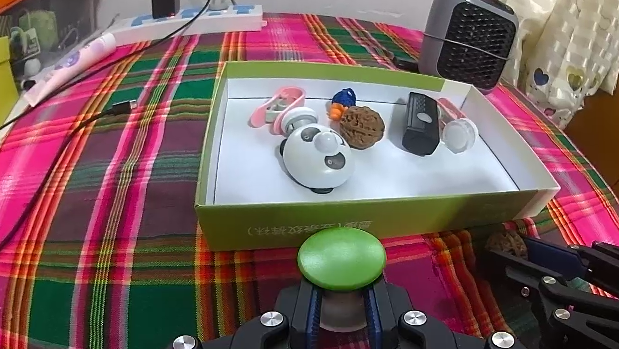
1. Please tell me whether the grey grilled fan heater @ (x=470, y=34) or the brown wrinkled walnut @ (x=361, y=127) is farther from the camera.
grey grilled fan heater
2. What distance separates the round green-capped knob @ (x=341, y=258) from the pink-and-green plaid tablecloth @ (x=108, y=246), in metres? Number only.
0.129
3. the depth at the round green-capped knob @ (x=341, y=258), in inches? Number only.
4.1
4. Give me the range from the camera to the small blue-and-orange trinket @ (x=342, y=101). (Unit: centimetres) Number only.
21.9
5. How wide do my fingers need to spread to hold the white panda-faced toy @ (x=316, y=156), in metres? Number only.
0.038
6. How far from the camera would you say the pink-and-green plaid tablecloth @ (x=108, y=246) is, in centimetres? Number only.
11.7
